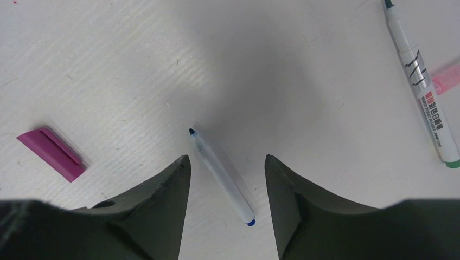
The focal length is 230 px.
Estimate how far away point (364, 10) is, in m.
0.14
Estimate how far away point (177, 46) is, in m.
0.14
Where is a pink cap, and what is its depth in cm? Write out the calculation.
Location: (42, 141)
Endpoints: (45, 160), (61, 140)
Span in the image = sqrt((61 - 45)**2 + (160 - 140)**2) = 26 px
Real span ~ 1.5 cm
Distance = focal length * real span / span in the image = 230 * 1.5 / 26 = 13.3 cm
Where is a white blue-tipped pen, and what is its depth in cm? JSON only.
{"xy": [211, 161], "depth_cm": 16.6}
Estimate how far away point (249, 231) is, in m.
0.18
